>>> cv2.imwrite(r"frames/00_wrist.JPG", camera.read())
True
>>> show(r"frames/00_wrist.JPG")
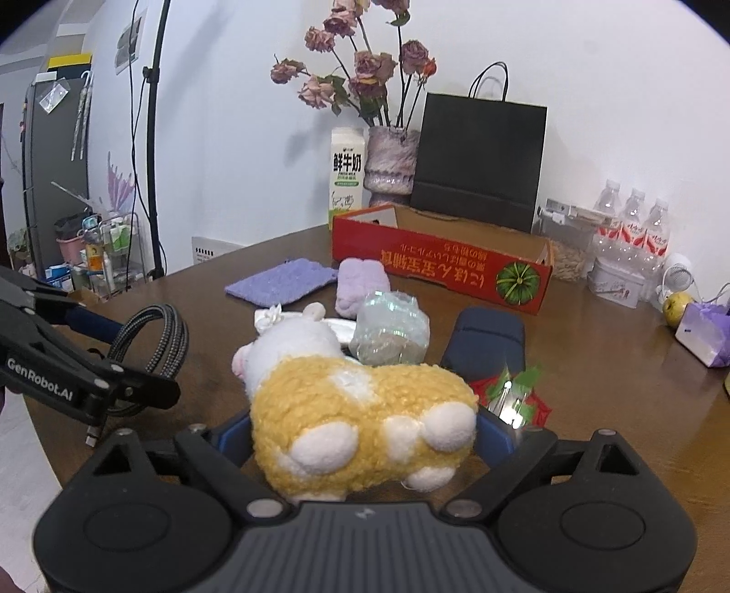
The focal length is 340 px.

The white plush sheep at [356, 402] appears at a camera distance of 111 mm.
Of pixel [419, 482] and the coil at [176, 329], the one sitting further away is the coil at [176, 329].
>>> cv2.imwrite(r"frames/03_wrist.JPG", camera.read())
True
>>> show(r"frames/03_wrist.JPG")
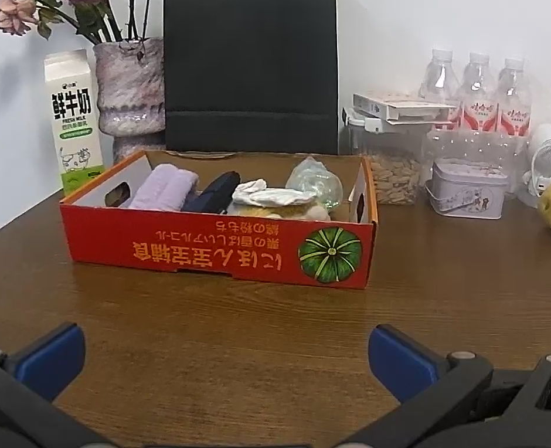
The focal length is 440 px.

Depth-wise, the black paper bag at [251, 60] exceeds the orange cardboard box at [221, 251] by 150 mm.
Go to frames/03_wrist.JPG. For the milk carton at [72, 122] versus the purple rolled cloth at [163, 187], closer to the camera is the purple rolled cloth.
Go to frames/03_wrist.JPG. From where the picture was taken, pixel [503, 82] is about 592 mm away.
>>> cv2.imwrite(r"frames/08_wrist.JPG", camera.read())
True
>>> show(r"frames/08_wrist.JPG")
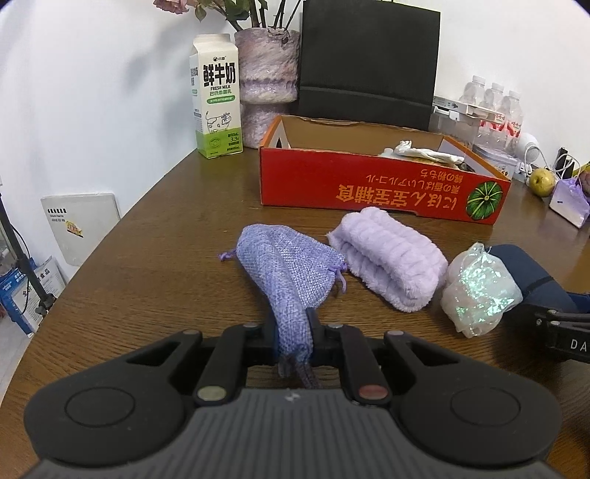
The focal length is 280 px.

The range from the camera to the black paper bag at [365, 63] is 397 mm.
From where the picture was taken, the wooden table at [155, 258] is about 235 mm away.
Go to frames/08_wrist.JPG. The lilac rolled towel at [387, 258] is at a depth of 183 mm.
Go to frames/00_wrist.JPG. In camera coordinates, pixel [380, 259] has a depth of 486 mm.
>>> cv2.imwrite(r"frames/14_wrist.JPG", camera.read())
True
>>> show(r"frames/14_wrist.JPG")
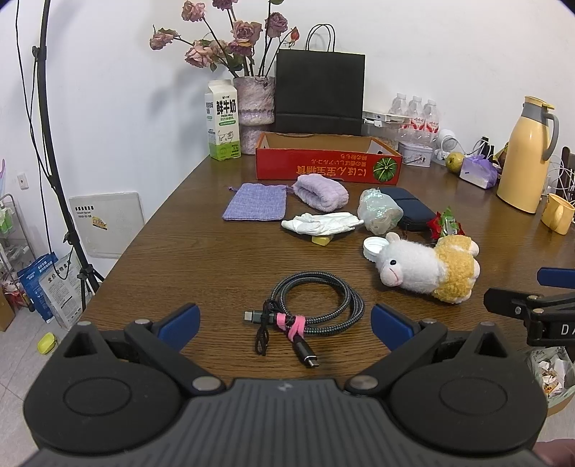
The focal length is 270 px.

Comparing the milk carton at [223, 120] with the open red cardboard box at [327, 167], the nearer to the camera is the open red cardboard box.
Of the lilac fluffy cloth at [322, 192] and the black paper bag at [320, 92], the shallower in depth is the lilac fluffy cloth.
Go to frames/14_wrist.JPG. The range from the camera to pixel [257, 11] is 612 mm.
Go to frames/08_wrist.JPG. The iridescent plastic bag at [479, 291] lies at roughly 147 mm from the camera.
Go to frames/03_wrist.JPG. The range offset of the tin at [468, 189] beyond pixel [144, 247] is 129 mm.
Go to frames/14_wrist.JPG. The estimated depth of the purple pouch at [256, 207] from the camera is 444 mm.
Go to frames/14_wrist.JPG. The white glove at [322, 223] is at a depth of 363 mm.
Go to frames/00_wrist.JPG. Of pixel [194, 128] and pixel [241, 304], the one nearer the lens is pixel [241, 304].
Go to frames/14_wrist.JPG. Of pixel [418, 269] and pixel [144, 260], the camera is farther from pixel [144, 260].
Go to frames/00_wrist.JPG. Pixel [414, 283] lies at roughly 466 mm from the camera.
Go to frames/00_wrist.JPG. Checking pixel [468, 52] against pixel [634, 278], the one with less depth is pixel [634, 278].
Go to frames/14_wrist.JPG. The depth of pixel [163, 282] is 286 mm.
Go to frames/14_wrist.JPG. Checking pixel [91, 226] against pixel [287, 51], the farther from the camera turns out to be pixel [91, 226].
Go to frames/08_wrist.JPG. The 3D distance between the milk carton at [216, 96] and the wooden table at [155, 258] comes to 311 mm.
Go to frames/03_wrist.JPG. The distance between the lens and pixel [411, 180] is 589 mm.
